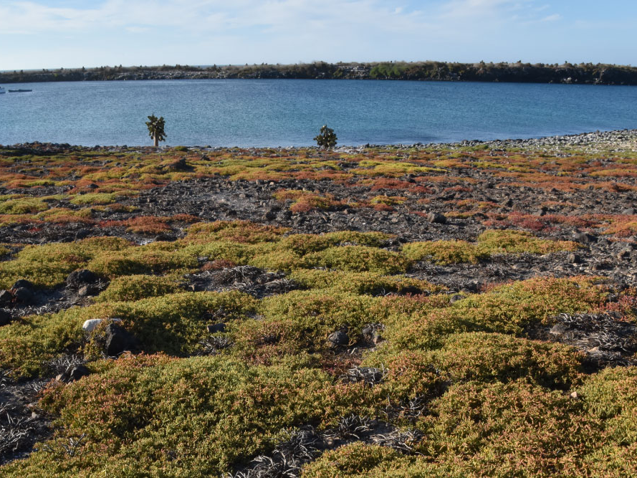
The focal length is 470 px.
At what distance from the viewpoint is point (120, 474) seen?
7.06 meters

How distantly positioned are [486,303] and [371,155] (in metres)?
53.1

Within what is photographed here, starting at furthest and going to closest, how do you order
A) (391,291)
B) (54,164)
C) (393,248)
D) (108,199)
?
(54,164), (108,199), (393,248), (391,291)

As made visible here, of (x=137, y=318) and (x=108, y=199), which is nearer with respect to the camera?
(x=137, y=318)

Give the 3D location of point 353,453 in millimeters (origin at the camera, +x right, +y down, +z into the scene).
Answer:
(559, 3516, 7763)

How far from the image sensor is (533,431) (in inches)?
324

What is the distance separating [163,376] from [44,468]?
2728mm

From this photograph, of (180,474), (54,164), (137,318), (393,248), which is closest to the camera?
(180,474)

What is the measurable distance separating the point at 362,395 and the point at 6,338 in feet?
28.1

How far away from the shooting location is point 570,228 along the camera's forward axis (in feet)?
78.4

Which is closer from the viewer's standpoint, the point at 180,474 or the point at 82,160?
the point at 180,474

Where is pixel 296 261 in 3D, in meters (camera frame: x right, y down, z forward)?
(-0.83, 0.81, 17.06)

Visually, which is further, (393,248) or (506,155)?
(506,155)

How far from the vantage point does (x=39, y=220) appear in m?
24.2

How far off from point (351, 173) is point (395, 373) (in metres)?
34.9

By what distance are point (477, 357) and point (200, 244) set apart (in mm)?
12750

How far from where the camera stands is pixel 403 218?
25.4 meters

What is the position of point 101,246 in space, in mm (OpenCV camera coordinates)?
(-9216, 334, 19153)

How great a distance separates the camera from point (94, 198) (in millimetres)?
29585

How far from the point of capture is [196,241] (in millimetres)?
20163

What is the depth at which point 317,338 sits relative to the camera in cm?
1170

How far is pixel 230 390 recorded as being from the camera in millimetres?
9080

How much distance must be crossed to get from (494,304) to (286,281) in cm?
614
